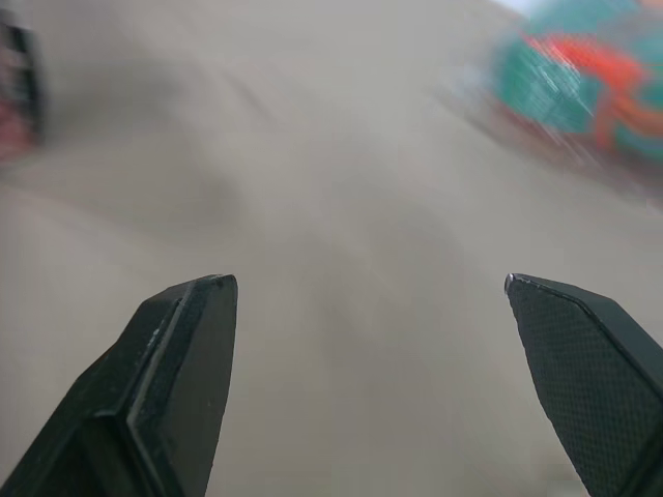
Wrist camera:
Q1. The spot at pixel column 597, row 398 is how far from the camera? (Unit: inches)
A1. 2.7

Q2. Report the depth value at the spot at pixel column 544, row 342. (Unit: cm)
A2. 8.6

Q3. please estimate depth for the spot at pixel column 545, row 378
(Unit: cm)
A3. 8.4

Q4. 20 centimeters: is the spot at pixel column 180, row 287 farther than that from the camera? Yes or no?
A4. no

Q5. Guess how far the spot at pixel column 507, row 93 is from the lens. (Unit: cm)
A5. 39.9

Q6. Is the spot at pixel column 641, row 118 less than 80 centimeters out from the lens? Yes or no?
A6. yes

